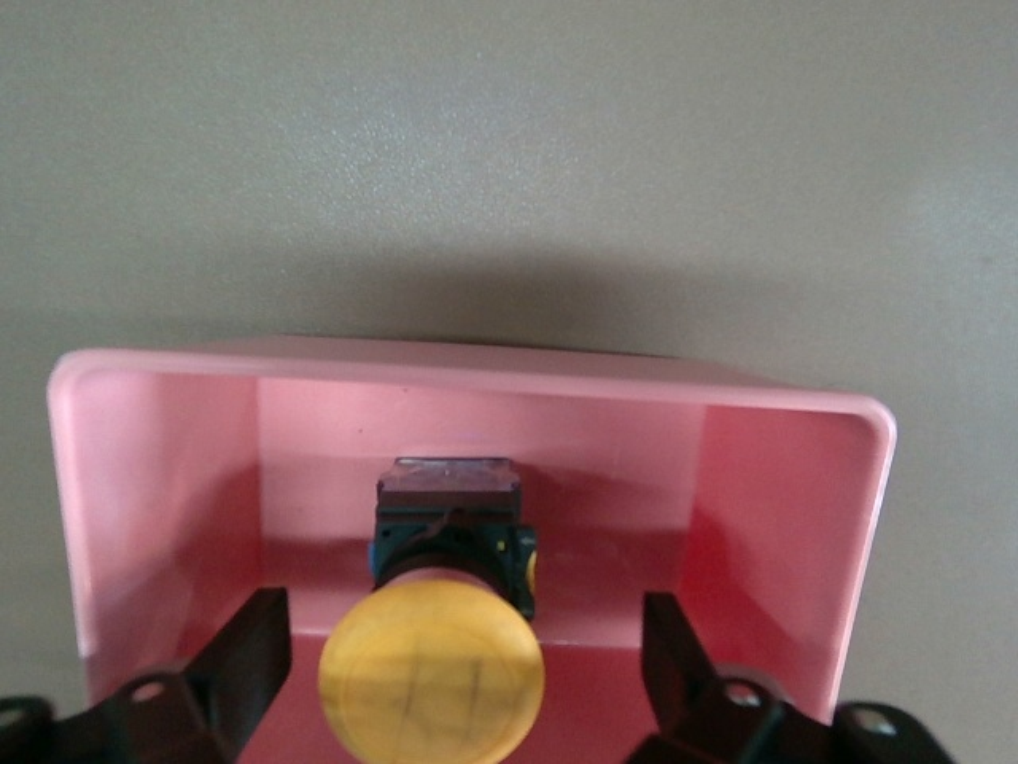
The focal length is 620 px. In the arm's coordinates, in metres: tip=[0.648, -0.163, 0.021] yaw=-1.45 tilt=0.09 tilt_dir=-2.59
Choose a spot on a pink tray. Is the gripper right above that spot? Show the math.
Pink tray: pixel (159, 462)
Where the gripper would land: (474, 560)
Offset right in the picture ≈ -0.062 m
Offset up in the picture ≈ 0.051 m
Picture right, in the arm's axes = (cos(yaw), sin(yaw)) = (cos(-1.45), sin(-1.45)) = (0.121, -0.993)
Picture up, in the arm's axes = (-sin(yaw), cos(yaw)) = (0.993, 0.121)
Move = offset right × picture right + offset up × picture up = -0.062 × (0.121, -0.993) + 0.051 × (0.993, 0.121) = (0.043, 0.068) m
Target = tip + move = (0.648, -0.163) + (0.043, 0.068) = (0.691, -0.095) m
Length of the move = √(0.043² + 0.068²) = 0.080 m
Lined up (within 0.02 m)? 0.080 ≥ 0.02, so no
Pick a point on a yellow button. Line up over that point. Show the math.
Yellow button: pixel (431, 677)
Where the gripper would land: (474, 560)
Offset right in the picture ≈ -0.005 m
Offset up in the picture ≈ 0.022 m (measured in the arm's xy plane; from this camera angle, the point appears below the landing spot)
Picture right, in the arm's axes = (cos(yaw), sin(yaw)) = (cos(-1.45), sin(-1.45)) = (0.121, -0.993)
Picture up, in the arm's axes = (-sin(yaw), cos(yaw)) = (0.993, 0.121)
Move = offset right × picture right + offset up × picture up = -0.005 × (0.121, -0.993) + 0.022 × (0.993, 0.121) = (0.021, 0.008) m
Target = tip + move = (0.648, -0.163) + (0.021, 0.008) = (0.669, -0.155) m
Length of the move = √(0.021² + 0.008²) = 0.022 m
Lined up to begin with (within 0.02 m)? 0.022 ≥ 0.02, so no
